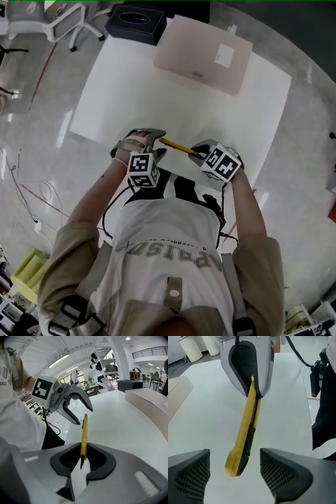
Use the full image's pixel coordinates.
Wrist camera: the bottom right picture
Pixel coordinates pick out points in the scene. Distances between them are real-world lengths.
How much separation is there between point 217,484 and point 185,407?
0.227 metres

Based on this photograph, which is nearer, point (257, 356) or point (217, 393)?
point (257, 356)

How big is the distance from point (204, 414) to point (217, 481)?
15.4 centimetres

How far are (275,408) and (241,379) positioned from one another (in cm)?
9.3

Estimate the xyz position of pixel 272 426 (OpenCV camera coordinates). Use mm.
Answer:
(38, 12, 174)

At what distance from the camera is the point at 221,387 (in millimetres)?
256

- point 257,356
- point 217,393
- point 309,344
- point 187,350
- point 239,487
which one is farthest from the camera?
point 309,344

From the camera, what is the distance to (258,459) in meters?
0.148

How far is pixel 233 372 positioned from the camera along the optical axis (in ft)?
0.468

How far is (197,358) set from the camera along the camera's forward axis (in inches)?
72.62

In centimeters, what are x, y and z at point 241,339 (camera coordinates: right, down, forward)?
(-1.1, -11.8, 10.4)

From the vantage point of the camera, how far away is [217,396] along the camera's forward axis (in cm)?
23.7

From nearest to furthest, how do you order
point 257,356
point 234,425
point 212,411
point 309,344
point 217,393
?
point 257,356, point 234,425, point 212,411, point 217,393, point 309,344

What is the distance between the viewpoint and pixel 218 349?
1671 mm

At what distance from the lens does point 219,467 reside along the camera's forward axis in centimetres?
14.6

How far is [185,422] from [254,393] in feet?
0.634

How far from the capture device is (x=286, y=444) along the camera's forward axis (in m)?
0.154

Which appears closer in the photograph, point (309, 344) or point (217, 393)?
point (217, 393)

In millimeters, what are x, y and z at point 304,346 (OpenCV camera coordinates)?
(1435, -1751, 1770)

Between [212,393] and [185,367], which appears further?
[185,367]

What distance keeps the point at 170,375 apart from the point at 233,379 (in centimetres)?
319.2

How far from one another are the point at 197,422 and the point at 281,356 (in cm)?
36.8

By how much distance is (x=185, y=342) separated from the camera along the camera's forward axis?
1.364 m
